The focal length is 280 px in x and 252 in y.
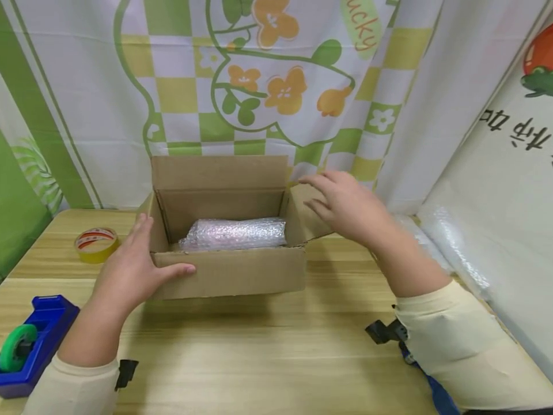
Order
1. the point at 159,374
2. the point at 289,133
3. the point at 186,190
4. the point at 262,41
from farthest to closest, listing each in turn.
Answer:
the point at 289,133 > the point at 186,190 > the point at 262,41 > the point at 159,374

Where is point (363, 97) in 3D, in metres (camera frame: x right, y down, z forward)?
(0.178, -0.251, 0.591)

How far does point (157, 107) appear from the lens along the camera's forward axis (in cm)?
53.0

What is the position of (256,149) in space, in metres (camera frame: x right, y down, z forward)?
(-0.048, -0.149, 0.644)

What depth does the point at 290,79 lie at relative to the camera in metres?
0.552

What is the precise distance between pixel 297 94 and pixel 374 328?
1.557ft

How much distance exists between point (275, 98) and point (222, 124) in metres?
0.123

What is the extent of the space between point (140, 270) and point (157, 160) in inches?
9.21

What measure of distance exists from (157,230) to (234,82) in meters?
0.355

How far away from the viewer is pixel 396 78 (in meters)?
0.568

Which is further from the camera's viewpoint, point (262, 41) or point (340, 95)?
point (340, 95)

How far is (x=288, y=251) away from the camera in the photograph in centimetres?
45.5

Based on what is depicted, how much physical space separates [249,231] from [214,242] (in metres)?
0.075

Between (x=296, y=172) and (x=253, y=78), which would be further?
(x=296, y=172)

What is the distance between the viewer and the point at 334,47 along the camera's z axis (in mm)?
505

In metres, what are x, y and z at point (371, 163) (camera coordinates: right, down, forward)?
(0.228, -0.117, 0.695)

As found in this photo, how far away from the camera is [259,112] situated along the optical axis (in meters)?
0.573

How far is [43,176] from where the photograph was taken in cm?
66.0

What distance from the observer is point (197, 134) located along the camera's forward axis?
1.908ft

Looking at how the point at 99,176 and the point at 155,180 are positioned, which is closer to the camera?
the point at 155,180

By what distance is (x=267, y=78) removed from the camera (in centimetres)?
52.1

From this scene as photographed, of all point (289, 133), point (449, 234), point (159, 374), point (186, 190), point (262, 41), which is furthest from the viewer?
point (449, 234)

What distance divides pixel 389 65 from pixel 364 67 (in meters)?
0.073
